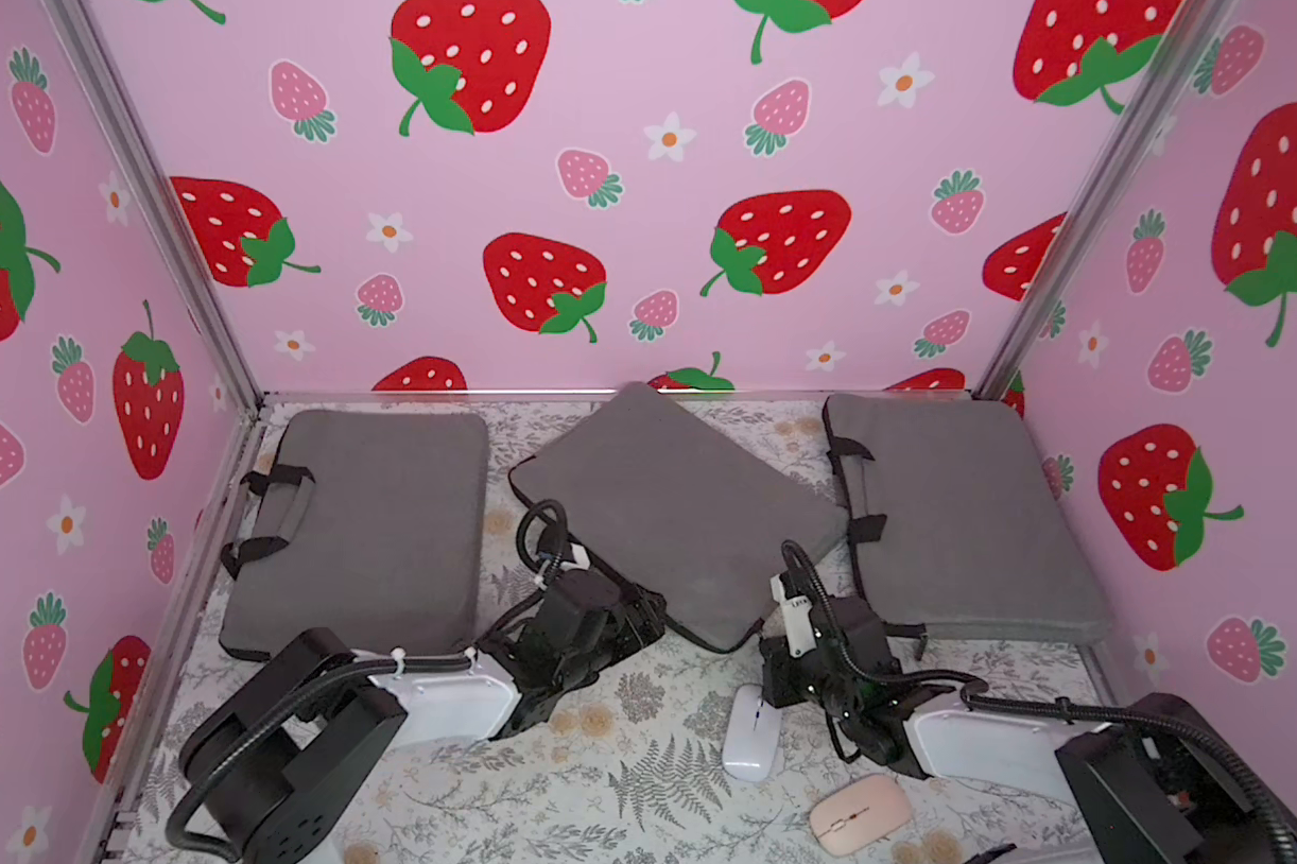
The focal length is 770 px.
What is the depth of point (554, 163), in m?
0.985
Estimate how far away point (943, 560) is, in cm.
100.5
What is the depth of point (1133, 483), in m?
0.948
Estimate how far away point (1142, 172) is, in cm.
94.5
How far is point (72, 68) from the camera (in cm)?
84.6
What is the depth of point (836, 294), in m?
1.127
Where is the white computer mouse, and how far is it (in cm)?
(750, 759), 86.8 cm
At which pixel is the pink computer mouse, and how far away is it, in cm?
(862, 813), 81.9 cm
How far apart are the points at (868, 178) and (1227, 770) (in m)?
0.776
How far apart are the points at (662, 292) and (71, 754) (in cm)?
93.0
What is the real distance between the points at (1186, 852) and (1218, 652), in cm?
50.8
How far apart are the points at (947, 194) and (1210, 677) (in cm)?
64.1
